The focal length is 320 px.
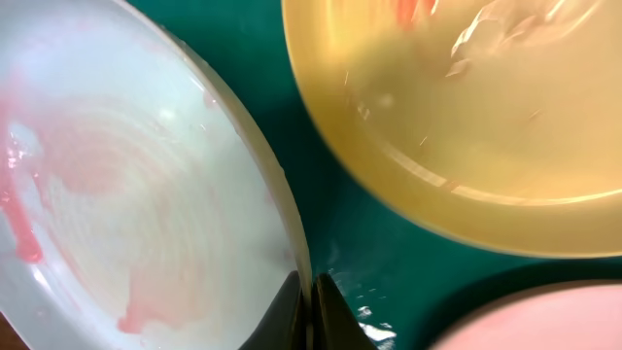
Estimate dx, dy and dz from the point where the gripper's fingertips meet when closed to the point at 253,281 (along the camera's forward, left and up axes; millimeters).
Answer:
(2, 17, 2)

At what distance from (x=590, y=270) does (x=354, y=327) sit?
0.128 metres

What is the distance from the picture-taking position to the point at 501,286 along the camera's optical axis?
0.461 feet

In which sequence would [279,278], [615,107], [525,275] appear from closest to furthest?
[279,278], [615,107], [525,275]

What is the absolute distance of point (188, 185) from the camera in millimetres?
96

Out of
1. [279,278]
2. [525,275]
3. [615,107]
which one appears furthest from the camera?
[525,275]

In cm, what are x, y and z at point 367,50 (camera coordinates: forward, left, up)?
(13.4, -2.5, 5.3)

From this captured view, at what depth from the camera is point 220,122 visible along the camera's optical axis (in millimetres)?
85

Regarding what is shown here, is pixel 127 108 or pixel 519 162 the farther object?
pixel 519 162

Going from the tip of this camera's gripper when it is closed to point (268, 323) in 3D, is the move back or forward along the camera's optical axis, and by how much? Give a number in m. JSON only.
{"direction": "back", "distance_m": 0.031}

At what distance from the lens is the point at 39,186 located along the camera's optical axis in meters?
0.119

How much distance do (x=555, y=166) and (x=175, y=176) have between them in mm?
141

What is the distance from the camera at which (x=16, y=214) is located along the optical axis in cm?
12.9

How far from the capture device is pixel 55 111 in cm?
10.5

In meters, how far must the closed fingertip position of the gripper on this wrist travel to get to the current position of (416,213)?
0.062

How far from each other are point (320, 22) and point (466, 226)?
104 mm

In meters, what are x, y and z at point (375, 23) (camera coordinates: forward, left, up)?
(0.131, -0.028, 0.063)

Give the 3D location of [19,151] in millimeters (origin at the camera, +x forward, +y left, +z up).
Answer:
(117, 108, 9)

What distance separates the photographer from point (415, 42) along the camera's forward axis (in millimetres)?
130

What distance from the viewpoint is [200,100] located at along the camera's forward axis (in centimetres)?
8.5

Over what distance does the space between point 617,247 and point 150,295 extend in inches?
6.61

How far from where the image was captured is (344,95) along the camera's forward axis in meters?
0.138

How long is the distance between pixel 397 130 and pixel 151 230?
4.08 inches

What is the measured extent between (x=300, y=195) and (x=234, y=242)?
66mm

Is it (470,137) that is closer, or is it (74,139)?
(74,139)

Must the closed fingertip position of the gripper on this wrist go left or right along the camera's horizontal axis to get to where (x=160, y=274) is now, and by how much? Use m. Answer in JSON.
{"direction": "left", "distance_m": 0.051}

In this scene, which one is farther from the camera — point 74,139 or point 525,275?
point 525,275
